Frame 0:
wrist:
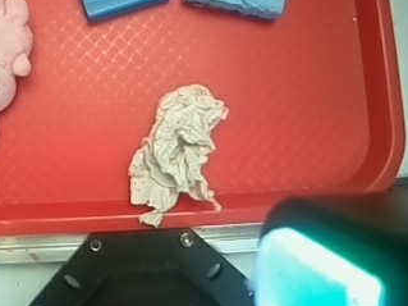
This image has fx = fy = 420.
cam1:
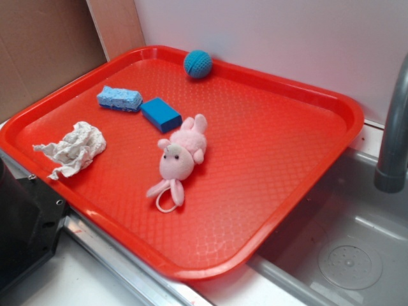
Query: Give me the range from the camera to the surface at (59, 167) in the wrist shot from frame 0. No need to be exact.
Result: 28 cm
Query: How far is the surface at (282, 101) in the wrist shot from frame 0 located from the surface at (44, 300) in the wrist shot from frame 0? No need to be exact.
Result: 21 cm
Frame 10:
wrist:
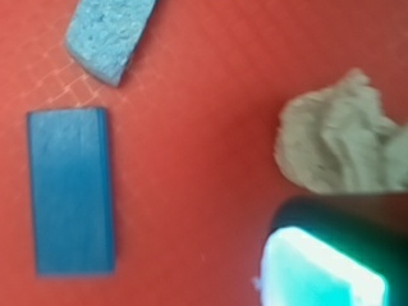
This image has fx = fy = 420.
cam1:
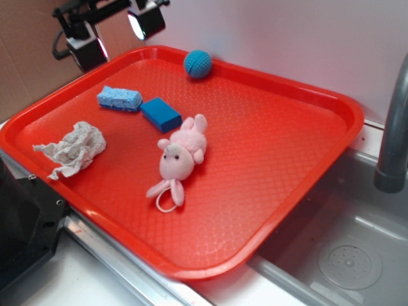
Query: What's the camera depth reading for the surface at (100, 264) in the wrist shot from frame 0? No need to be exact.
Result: 27 cm
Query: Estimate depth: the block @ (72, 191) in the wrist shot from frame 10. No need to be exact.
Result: 16 cm
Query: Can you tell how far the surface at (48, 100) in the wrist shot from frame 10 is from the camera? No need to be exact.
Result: 16 cm
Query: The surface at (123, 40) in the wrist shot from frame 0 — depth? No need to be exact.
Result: 29 cm
